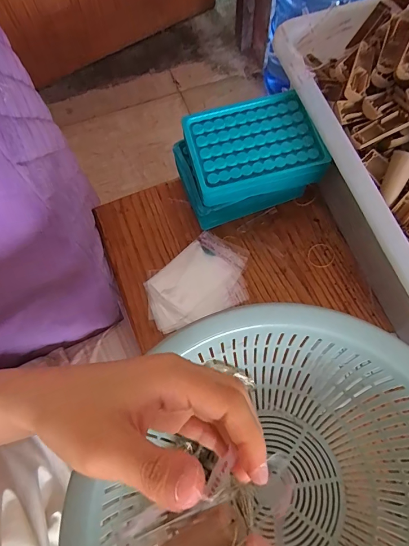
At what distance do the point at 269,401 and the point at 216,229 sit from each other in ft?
0.657

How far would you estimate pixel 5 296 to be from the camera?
0.310 metres

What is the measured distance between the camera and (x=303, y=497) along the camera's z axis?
12.23 inches

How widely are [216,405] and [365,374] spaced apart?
17.9 centimetres

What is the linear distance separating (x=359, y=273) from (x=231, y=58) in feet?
3.431

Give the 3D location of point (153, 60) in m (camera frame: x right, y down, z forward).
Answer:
(-0.166, -0.692, 1.160)

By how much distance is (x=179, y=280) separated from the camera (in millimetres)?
397

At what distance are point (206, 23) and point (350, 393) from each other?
1308mm

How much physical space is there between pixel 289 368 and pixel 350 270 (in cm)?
14.3

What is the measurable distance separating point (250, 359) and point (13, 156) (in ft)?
0.802

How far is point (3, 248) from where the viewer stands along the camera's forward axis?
267 mm

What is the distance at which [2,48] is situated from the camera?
0.959 ft

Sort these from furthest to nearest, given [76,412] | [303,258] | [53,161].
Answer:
[303,258] > [53,161] > [76,412]

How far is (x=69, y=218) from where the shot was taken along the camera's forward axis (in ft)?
1.034

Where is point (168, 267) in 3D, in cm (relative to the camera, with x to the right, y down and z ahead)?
(-4.0, -0.6, 40.0)

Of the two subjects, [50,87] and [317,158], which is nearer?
[317,158]

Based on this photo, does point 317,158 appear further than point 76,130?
No

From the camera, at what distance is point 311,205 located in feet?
1.380

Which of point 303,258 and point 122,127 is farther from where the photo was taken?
point 122,127

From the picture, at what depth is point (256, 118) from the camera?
0.362 metres

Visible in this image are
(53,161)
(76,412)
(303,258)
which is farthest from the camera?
(303,258)

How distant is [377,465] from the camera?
301 mm

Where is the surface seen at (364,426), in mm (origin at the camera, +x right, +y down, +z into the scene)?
(144, 138, 308)
